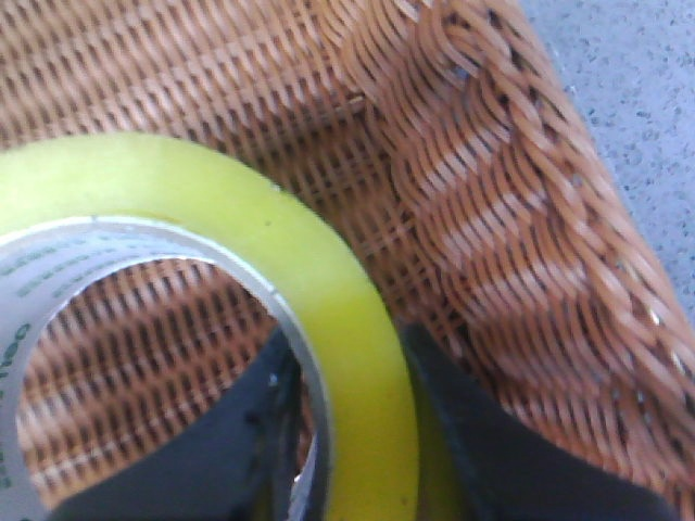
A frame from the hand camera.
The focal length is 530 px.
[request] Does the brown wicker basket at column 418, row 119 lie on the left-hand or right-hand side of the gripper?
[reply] Right
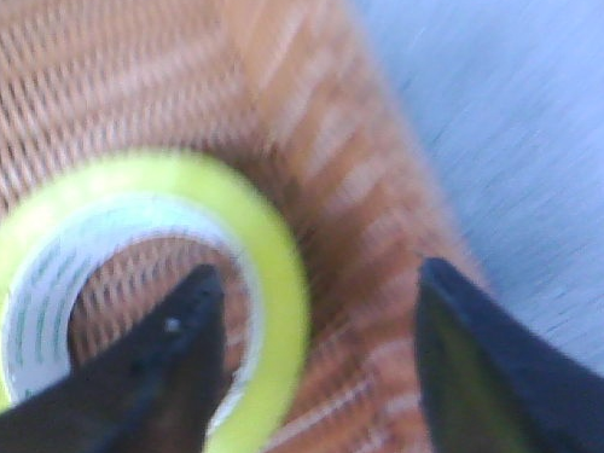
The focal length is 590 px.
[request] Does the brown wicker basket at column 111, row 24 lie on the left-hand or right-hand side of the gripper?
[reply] Left
